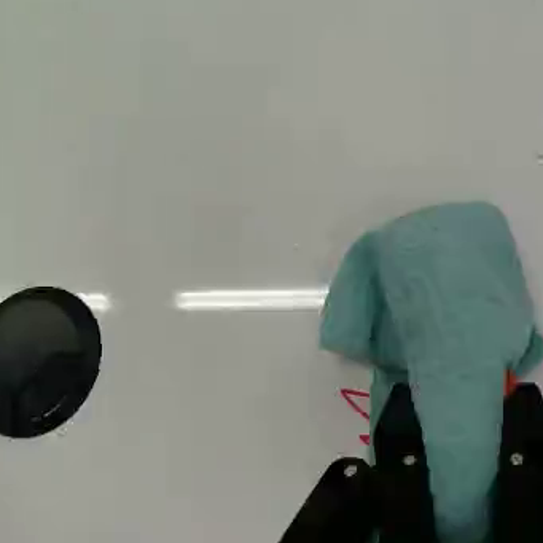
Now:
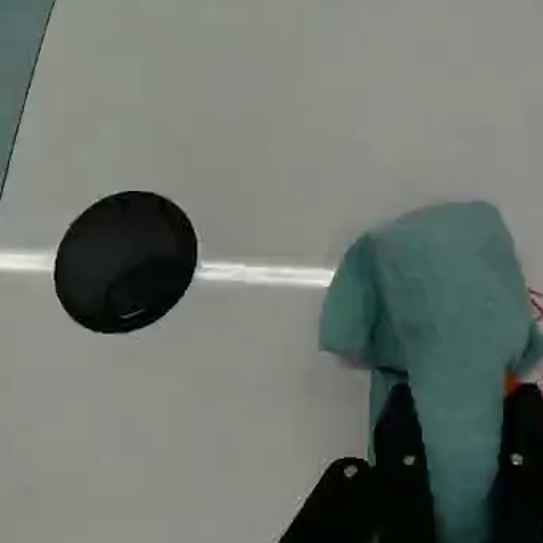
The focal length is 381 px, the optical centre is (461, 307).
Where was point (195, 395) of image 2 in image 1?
[108, 497]
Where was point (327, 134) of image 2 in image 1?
[226, 209]
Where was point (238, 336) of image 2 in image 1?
[147, 432]
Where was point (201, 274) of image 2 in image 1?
[106, 370]
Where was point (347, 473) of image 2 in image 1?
on the gripper
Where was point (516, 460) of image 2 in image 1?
on the gripper
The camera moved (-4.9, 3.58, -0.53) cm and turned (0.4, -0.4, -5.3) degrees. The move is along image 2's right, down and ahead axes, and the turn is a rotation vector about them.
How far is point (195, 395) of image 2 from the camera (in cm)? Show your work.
Match in image 1: (108, 497)
Lens distortion: too large to triangulate
Estimated depth ≈ 19.6 cm
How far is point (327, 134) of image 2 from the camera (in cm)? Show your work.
Match in image 1: (226, 209)
Lens distortion: small
Corrected for the turn = (226, 209) rotated by (-0.4, 0.4, 5.3) degrees = (240, 191)
Shift in x = 240 - 327 = -87 px
Pixels from centre = 240 - 461 = -221 px
Depth = (focal length · move right - pixels from centre · move ahead) / shift = (381 · (-4.9) - (-221) · (-0.53)) / (-87) = (-1866.9 - 117.13) / (-87) = -1984.03 / (-87) = 22.8 cm
